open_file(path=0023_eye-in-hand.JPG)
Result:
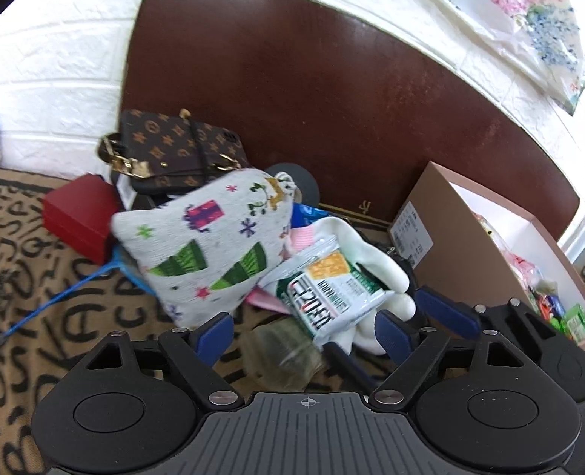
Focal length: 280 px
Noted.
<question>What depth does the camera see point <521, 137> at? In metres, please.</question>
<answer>around 0.301 m</answer>
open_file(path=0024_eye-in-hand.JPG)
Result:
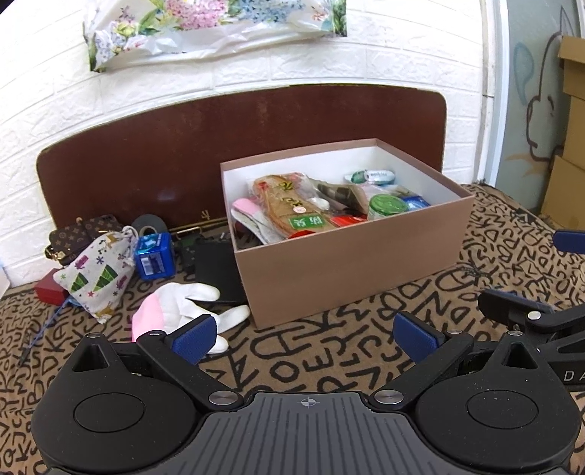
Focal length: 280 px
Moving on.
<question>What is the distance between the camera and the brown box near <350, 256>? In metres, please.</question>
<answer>around 0.294 m</answer>
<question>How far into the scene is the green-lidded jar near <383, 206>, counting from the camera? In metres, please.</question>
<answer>around 0.304 m</answer>
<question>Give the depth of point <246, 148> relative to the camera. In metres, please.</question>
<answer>around 0.474 m</answer>
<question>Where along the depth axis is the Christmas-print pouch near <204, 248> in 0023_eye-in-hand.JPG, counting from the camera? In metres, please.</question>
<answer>around 0.160 m</answer>
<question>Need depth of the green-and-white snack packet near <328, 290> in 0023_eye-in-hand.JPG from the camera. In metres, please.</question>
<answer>around 0.188 m</answer>
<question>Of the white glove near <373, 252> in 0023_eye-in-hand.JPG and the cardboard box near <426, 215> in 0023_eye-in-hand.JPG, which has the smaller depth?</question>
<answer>the white glove</answer>
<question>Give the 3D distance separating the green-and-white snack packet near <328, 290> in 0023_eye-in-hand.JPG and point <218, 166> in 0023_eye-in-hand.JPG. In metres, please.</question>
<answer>around 0.141 m</answer>
